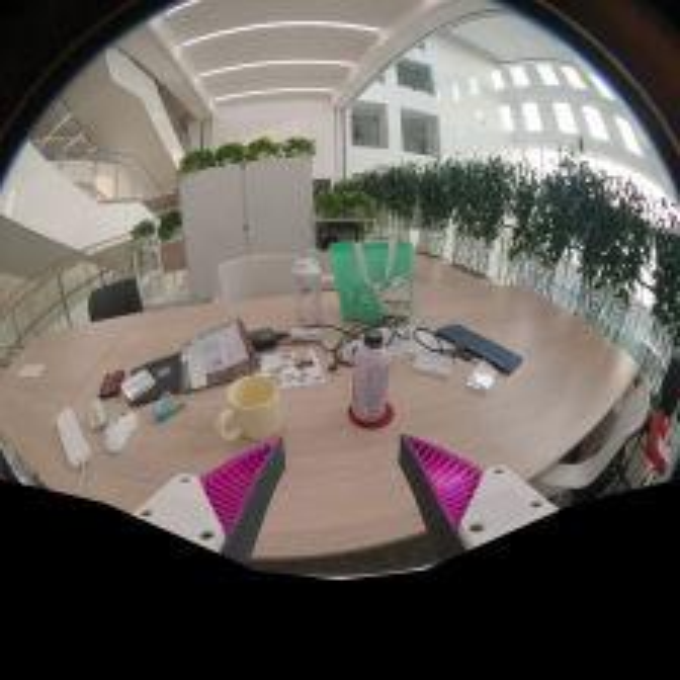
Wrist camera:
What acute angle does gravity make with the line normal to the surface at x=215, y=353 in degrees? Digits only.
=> 14
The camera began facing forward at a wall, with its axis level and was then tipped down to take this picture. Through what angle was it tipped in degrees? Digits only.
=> 29
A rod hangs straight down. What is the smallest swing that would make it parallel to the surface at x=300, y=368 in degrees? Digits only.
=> 89
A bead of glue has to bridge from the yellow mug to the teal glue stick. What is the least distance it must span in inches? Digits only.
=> 4.9
